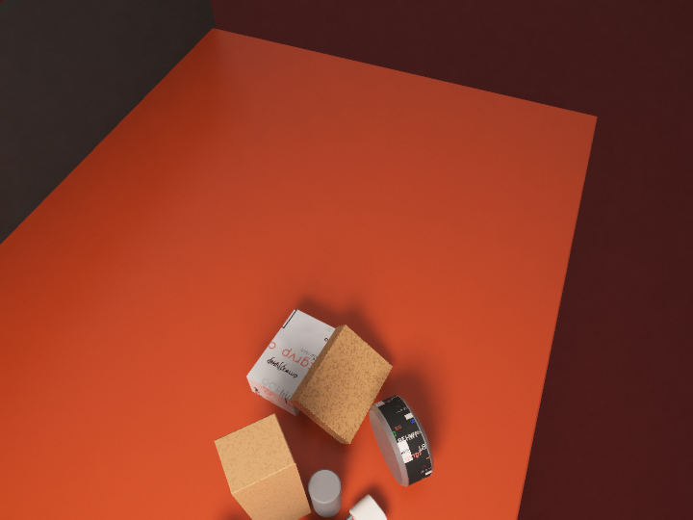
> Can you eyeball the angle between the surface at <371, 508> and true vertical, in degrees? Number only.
88
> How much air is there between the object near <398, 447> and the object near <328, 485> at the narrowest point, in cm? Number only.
5.6
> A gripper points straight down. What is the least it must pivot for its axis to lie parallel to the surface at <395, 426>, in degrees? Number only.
86
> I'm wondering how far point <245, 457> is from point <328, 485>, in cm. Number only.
12.8
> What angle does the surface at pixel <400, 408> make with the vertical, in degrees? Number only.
65
